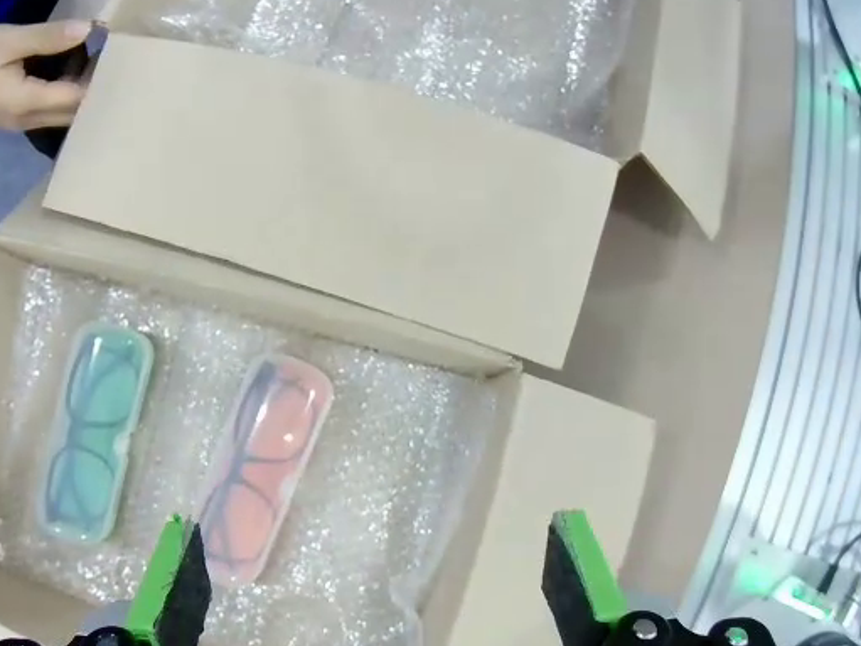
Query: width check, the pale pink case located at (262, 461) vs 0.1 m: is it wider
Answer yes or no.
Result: no
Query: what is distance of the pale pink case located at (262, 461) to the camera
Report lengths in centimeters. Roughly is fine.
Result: 42 cm
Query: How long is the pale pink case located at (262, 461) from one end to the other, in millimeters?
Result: 166 mm
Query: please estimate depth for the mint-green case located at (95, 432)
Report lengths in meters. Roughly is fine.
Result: 0.43 m
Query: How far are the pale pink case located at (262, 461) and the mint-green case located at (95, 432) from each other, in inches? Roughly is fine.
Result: 5 in
